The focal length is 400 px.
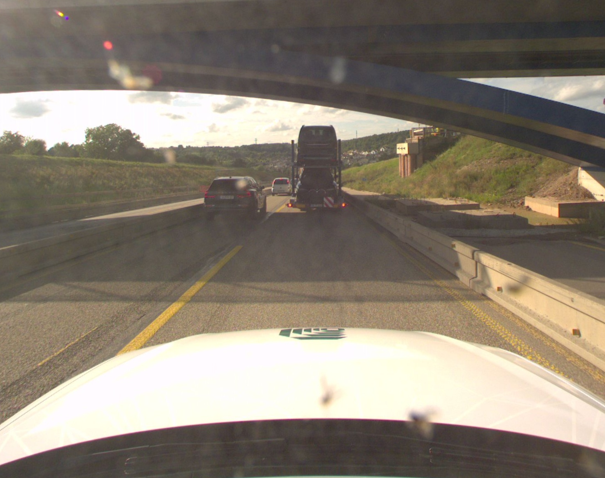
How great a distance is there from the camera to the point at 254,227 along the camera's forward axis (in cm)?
1266

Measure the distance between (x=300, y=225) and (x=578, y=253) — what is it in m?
7.47

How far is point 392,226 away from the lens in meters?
10.9

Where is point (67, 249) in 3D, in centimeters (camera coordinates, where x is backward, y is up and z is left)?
(-788, -17, 453)

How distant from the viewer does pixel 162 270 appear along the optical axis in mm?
6838

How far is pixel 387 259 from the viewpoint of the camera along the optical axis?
24.6ft

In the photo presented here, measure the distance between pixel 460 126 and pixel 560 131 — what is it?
15.5ft

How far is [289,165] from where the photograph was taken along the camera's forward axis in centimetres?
1734

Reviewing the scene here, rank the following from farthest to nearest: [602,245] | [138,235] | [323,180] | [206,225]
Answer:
[323,180], [206,225], [138,235], [602,245]

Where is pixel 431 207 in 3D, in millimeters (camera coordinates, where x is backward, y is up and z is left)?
(-21384, 1709, -6941)

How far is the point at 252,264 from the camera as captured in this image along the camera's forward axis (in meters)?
7.26

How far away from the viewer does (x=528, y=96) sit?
1347cm

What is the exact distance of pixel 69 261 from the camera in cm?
779

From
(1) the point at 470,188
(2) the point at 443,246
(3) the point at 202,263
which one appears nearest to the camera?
(2) the point at 443,246

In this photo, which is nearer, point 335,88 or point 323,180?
point 335,88

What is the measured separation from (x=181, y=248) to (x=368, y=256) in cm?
401

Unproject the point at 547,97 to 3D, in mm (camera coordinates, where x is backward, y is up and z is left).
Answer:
(-13512, 4925, -8722)

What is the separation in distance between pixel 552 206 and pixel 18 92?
28.3m

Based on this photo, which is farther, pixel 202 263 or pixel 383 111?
pixel 383 111

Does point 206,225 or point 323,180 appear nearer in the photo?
point 206,225

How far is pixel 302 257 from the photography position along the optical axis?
25.2 ft

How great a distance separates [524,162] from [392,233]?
22.0m

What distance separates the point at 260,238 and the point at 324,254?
2693 mm
